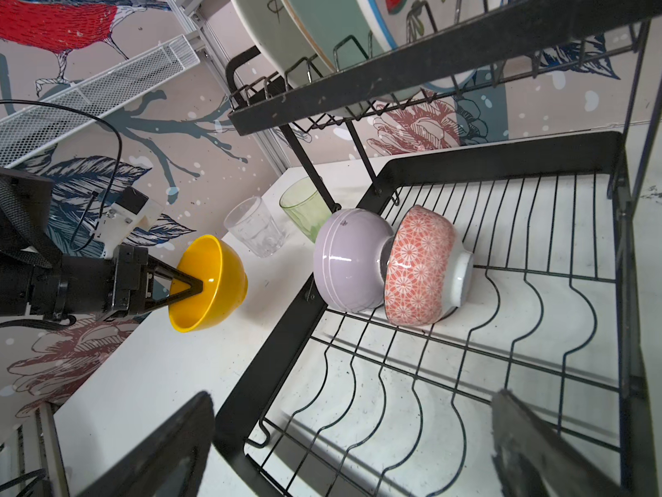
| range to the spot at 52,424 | 52.5 cm. |
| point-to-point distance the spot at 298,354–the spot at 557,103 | 52.1 cm. |
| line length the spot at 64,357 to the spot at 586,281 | 86.7 cm. |
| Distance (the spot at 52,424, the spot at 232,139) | 66.7 cm. |
